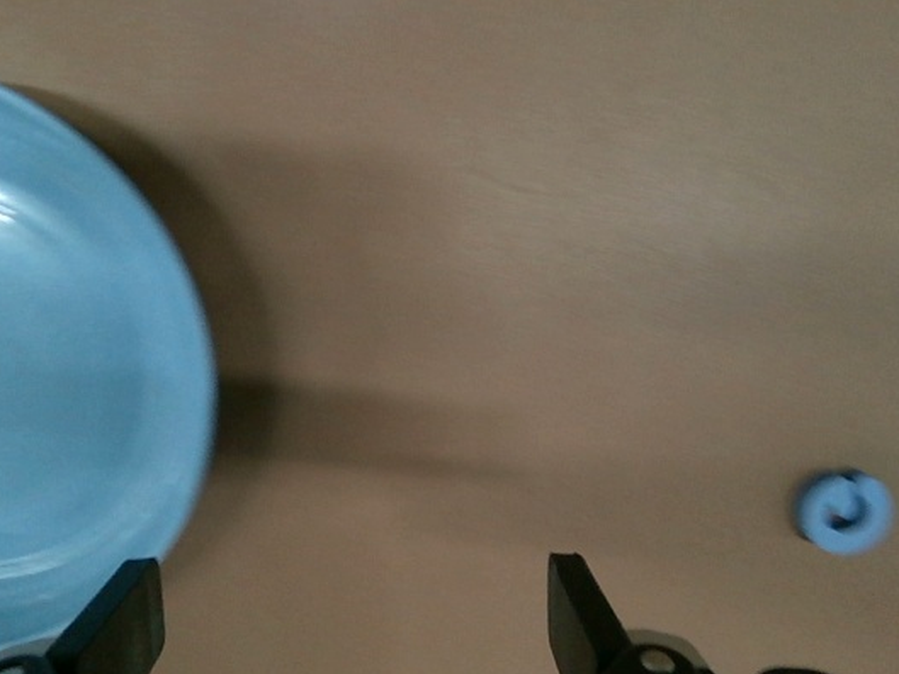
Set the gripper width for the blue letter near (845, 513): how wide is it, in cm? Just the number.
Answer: 3.5
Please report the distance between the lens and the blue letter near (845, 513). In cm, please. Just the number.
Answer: 24.5
